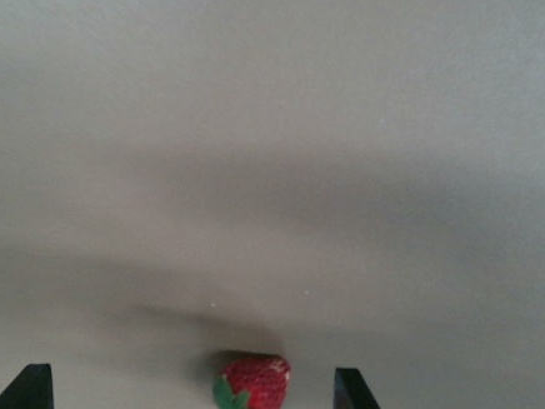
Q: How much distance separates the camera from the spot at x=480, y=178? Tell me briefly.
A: The spot at x=480, y=178 lies at roughly 0.213 m from the camera.
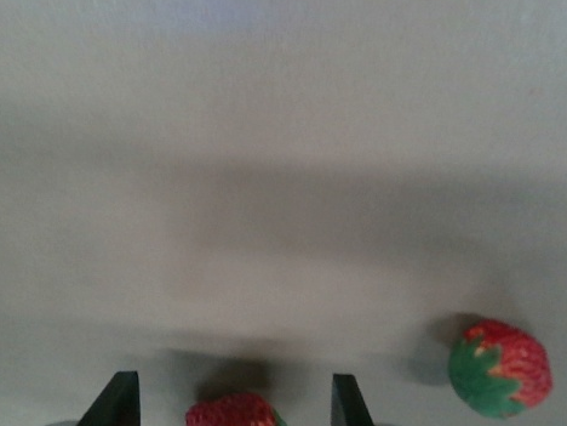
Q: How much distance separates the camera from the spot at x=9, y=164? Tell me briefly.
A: The spot at x=9, y=164 lies at roughly 0.153 m from the camera.
